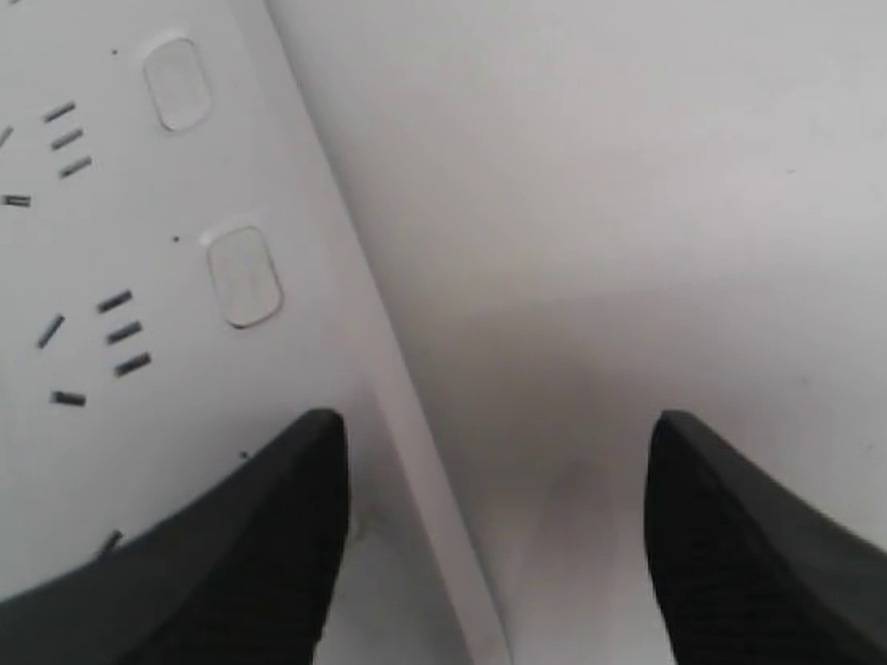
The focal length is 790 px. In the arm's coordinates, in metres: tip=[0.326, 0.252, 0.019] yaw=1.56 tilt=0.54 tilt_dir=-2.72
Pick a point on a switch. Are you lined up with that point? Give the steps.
Switch: pixel (243, 276)
Where the gripper would land: (531, 484)
Offset right in the image ≈ -0.048 m
Offset up in the image ≈ 0.037 m
Image right, in the arm's axes = (cos(yaw), sin(yaw)) = (cos(1.56), sin(1.56)) = (0.011, 1.000)
Image up, in the arm's axes = (-sin(yaw), cos(yaw)) = (-1.000, 0.011)
Move = offset right × image right + offset up × image up = -0.048 × (0.011, 1.000) + 0.037 × (-1.000, 0.011) = (-0.038, -0.048) m
New position = tip + move = (0.326, 0.252) + (-0.038, -0.048) = (0.288, 0.204) m
Length of the move = √((-0.038)² + (-0.048)²) = 0.061 m
Lined up (within 0.02 m)? 0.061 ≥ 0.02, so no
